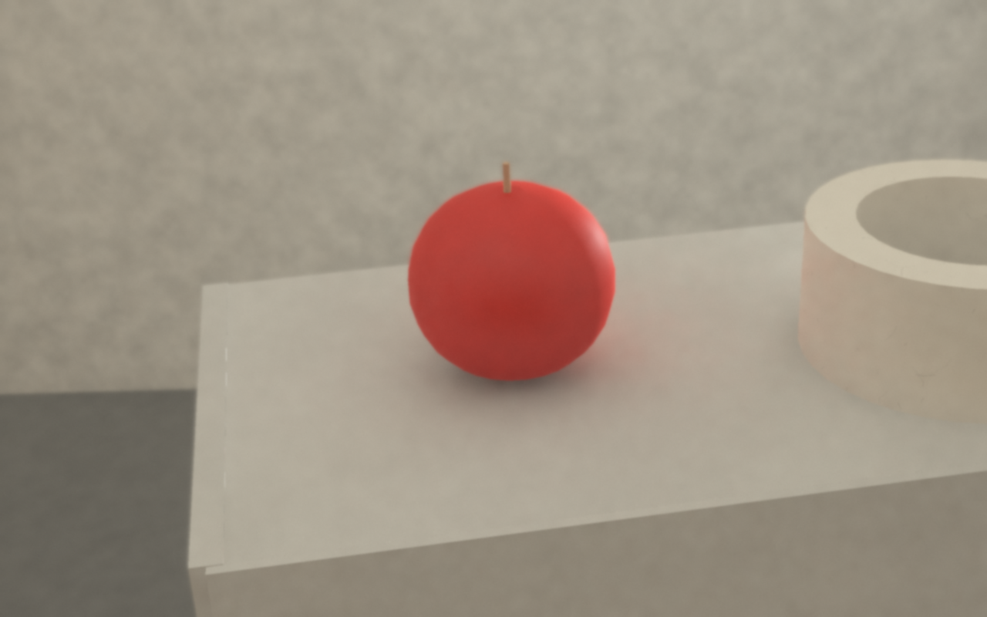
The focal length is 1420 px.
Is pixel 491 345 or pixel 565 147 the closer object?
pixel 491 345

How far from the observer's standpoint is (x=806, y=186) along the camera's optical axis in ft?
9.744

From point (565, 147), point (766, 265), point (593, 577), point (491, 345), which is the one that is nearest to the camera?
point (593, 577)

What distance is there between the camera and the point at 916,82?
286.3 cm

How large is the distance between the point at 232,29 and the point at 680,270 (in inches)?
95.27

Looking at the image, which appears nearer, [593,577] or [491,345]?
[593,577]

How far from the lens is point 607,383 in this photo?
1.613 ft

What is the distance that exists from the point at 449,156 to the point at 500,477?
2.547 metres

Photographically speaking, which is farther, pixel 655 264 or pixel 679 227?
pixel 679 227

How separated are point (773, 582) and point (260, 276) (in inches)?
107.41

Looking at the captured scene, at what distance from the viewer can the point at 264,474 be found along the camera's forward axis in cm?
45.0

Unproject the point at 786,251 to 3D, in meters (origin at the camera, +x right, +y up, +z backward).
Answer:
(0.120, 0.023, -0.581)

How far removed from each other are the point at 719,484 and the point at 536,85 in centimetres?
250.5

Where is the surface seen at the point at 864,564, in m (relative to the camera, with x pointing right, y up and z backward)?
(0.115, -0.079, -0.443)

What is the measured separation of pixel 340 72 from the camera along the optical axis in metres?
2.885

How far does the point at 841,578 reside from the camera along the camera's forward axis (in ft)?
1.456

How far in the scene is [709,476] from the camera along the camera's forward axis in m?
0.438

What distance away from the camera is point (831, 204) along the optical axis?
50.0cm

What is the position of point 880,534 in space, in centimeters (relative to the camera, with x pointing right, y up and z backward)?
(11.9, -6.9, -43.8)

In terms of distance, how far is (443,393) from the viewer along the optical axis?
49.1 cm

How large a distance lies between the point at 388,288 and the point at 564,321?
0.122m

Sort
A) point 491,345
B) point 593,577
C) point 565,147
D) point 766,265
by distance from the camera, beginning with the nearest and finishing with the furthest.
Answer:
point 593,577 < point 491,345 < point 766,265 < point 565,147

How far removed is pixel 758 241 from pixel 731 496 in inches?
7.34
